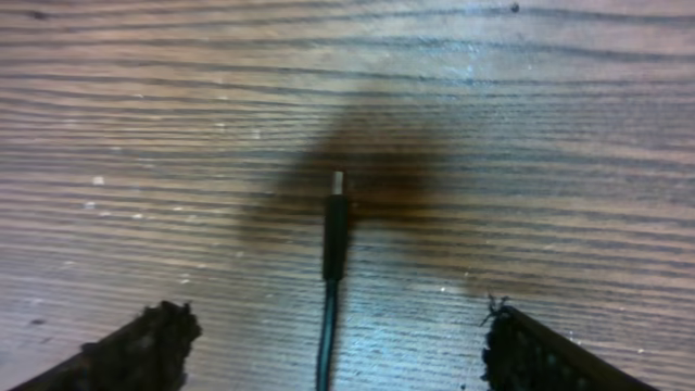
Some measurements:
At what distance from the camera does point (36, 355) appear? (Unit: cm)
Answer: It's 15.2 cm away.
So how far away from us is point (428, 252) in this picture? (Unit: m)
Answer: Roughly 0.117 m.
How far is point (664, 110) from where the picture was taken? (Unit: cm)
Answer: It's roughly 10.0 cm from the lens.
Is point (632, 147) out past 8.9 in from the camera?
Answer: nope
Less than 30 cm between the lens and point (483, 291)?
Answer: yep
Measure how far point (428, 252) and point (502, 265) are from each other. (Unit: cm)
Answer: Best guess: 2.4 cm.
